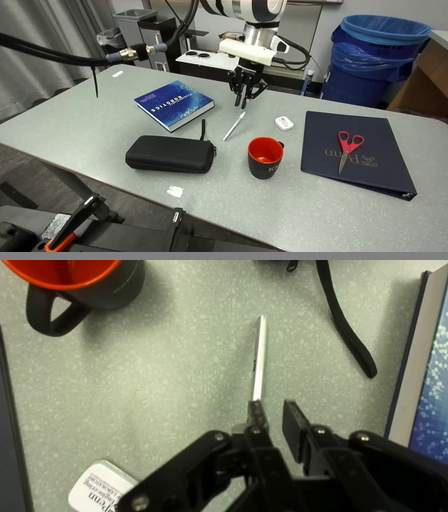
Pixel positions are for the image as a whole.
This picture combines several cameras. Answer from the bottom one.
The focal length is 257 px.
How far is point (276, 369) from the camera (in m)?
0.258
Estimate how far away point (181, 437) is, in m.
0.252
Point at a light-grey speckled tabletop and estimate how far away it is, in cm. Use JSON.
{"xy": [189, 368], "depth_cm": 25.0}
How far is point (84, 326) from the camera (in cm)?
24.2
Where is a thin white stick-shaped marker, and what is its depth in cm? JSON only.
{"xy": [261, 354], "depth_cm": 24.9}
